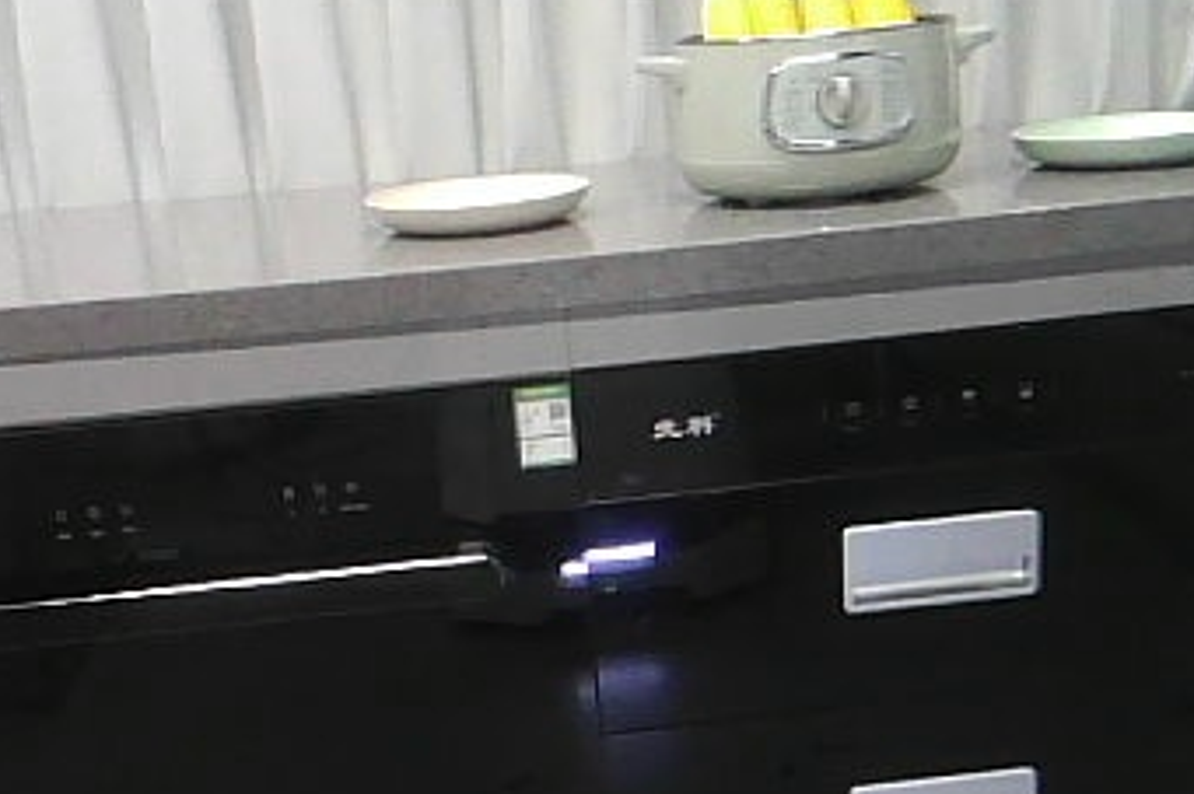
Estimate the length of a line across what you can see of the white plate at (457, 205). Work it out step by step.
Real span ≈ 17.7 cm
Edges: (369, 212), (583, 197)
Apparent span = √((583 - 369)² + (212 - 197)²) = 215 px
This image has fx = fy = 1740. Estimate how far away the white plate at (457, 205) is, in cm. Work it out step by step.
Depth = focal length · real span / apparent span = 1740 · 17.7 / 215 = 143.2 cm
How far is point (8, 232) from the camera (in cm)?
171.1
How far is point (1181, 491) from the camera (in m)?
1.430
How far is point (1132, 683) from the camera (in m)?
1.488
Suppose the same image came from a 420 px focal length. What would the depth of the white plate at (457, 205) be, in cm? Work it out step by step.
Depth = focal length · real span / apparent span = 420 · 17.7 / 215 = 34.6 cm
